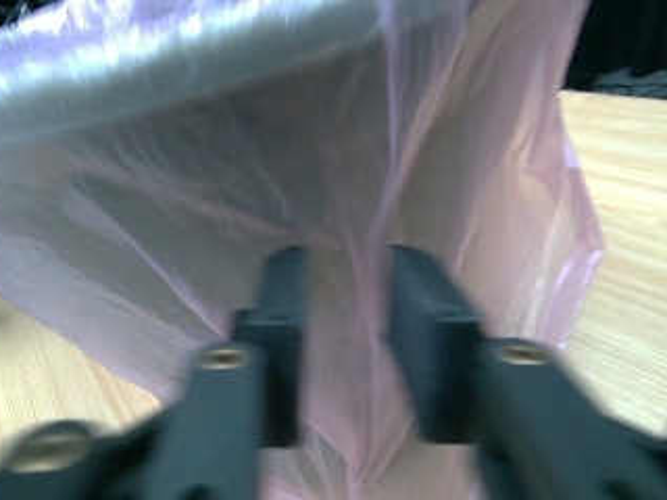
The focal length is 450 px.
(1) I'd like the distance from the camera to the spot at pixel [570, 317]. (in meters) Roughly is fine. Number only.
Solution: 0.25
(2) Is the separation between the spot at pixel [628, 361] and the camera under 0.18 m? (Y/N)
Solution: N
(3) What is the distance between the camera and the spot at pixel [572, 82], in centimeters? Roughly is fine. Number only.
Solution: 182
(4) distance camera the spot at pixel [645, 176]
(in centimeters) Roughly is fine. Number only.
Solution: 35
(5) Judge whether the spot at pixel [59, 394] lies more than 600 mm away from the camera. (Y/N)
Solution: N
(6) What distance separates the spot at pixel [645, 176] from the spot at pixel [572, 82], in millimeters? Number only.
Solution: 1736
